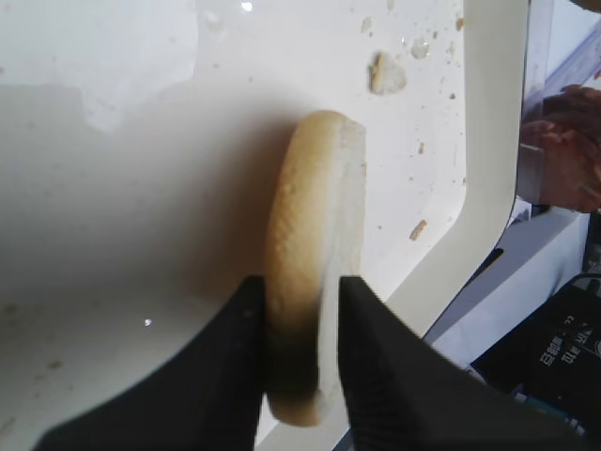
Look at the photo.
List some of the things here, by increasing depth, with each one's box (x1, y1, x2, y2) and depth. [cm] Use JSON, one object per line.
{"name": "bread crumb", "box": [3, 303, 18, 316], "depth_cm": 10.9}
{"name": "white tray", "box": [0, 0, 528, 451], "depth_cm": 11.6}
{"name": "bread crumb", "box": [370, 53, 407, 95], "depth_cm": 17.5}

